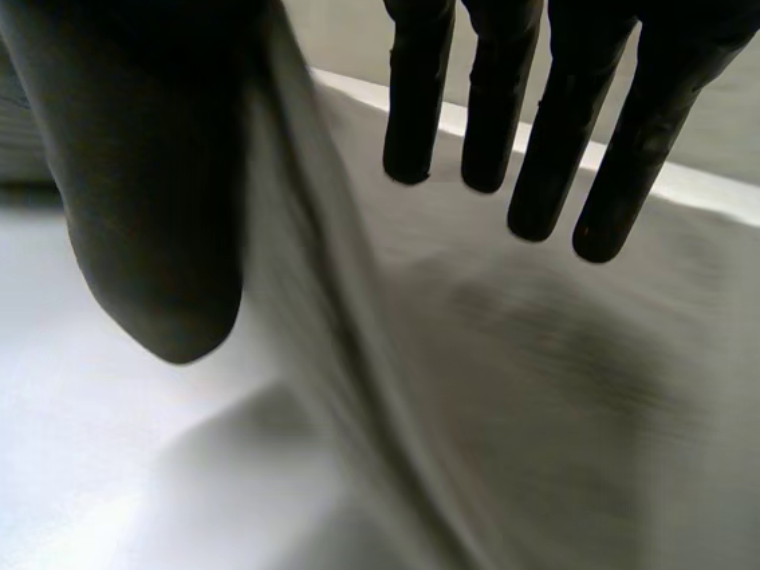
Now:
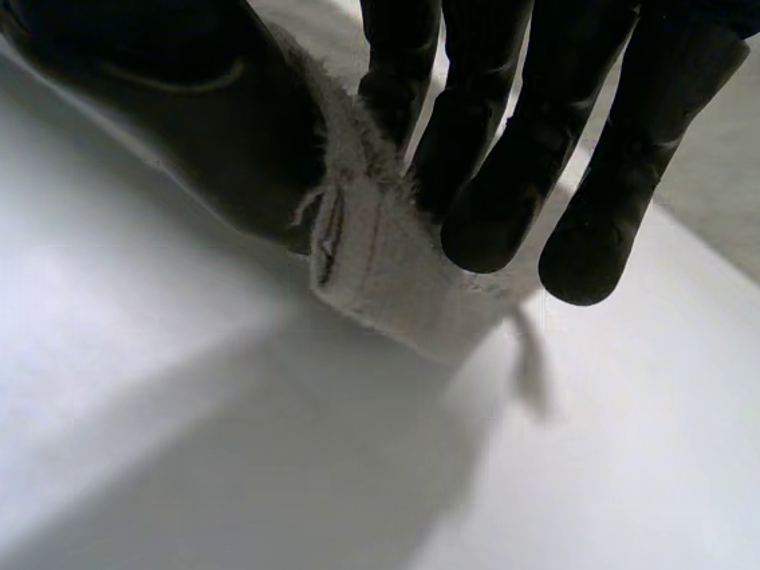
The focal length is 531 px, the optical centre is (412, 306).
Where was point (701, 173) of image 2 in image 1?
out of view
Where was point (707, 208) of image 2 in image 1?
out of view
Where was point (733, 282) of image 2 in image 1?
out of view
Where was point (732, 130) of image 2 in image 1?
out of view
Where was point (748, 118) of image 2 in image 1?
out of view
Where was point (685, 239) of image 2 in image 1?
out of view
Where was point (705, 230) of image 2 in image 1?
out of view
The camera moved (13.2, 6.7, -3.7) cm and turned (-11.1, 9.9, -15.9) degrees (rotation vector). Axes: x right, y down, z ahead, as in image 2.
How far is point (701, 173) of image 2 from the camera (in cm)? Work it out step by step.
Match in image 1: out of view, so can't triangulate
Estimated depth ≈ 57.2 cm
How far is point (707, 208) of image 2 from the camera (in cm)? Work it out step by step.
Match in image 1: out of view, so can't triangulate
Estimated depth ≈ 58.0 cm
